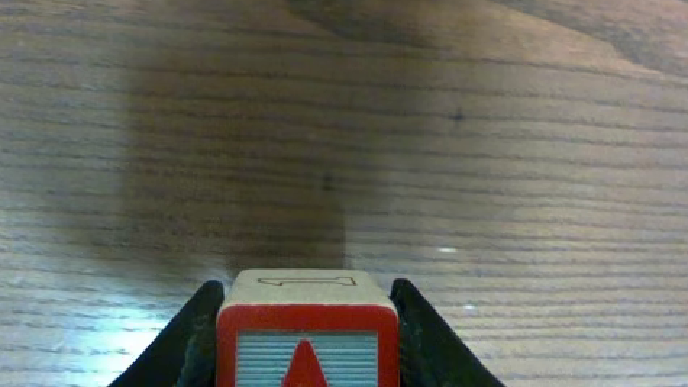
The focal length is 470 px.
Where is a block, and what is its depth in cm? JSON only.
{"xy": [306, 326], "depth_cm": 7.1}
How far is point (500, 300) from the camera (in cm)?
13.0
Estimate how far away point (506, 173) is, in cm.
12.7
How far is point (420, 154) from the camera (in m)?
0.122
